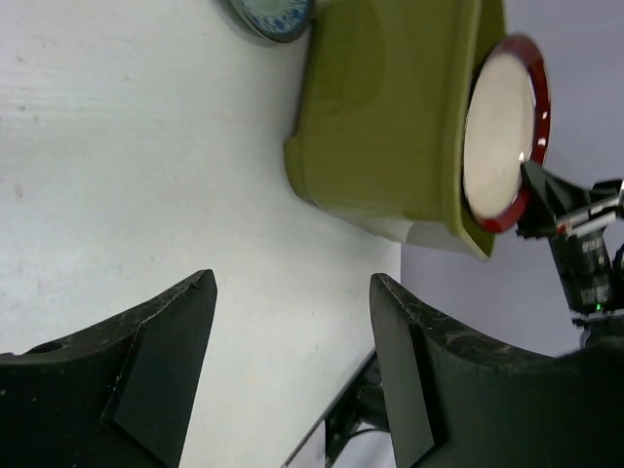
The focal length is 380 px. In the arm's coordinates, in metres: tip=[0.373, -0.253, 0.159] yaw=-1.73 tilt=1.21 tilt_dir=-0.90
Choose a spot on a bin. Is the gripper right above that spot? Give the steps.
Bin: pixel (390, 117)
Spot straight below the gripper: (87, 252)
Error right in the picture ≈ 0.194 m
Error up in the picture ≈ 0.096 m
Picture right, in the arm's axes = (cos(yaw), sin(yaw)) = (cos(-1.73), sin(-1.73)) = (-0.159, -0.987)
Picture up, in the arm's axes = (-sin(yaw), cos(yaw)) = (0.987, -0.159)
Move = error right · picture right + error up · picture up = 0.194 · (-0.159, -0.987) + 0.096 · (0.987, -0.159) = (0.064, -0.207) m
Goal = tip + move = (0.373, -0.253) + (0.064, -0.207) = (0.437, -0.460) m
Distance to move = √(0.064² + (-0.207)²) = 0.217 m
Lined up (within 0.02 m)? 0.217 ≥ 0.02, so no
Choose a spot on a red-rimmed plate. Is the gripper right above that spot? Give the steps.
Red-rimmed plate: pixel (505, 132)
Spot straight below the gripper: (87, 252)
Error right in the picture ≈ 0.380 m
Error up in the picture ≈ 0.102 m
Picture right, in the arm's axes = (cos(yaw), sin(yaw)) = (cos(-1.73), sin(-1.73)) = (-0.159, -0.987)
Picture up, in the arm's axes = (-sin(yaw), cos(yaw)) = (0.987, -0.159)
Move = error right · picture right + error up · picture up = 0.380 · (-0.159, -0.987) + 0.102 · (0.987, -0.159) = (0.040, -0.391) m
Goal = tip + move = (0.373, -0.253) + (0.040, -0.391) = (0.413, -0.644) m
Distance to move = √(0.040² + (-0.391)²) = 0.393 m
Lined up (within 0.02 m)? 0.393 ≥ 0.02, so no
